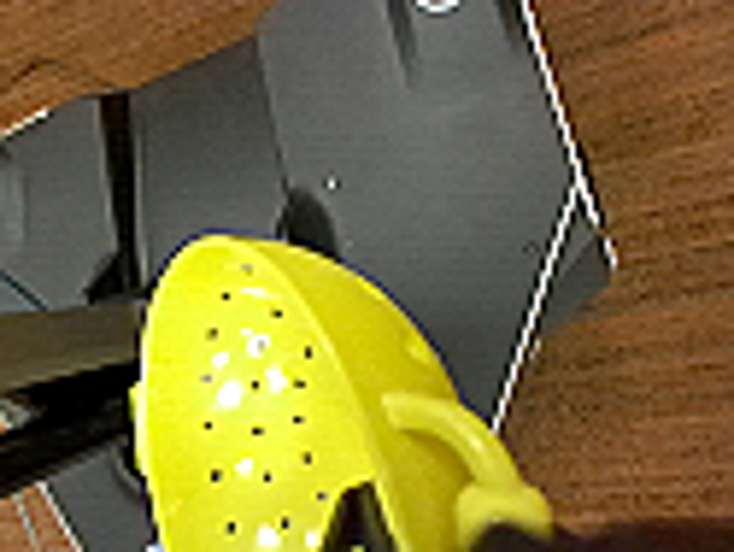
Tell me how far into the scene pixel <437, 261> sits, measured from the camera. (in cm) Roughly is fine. ~41 cm
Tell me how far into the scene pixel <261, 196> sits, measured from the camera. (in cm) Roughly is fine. ~51 cm
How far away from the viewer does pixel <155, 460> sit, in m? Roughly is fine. ~0.20 m
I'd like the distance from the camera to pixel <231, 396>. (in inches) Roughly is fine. ~8 in
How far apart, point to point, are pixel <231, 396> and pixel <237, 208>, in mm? ~340 mm
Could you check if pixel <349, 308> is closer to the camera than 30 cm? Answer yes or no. Yes
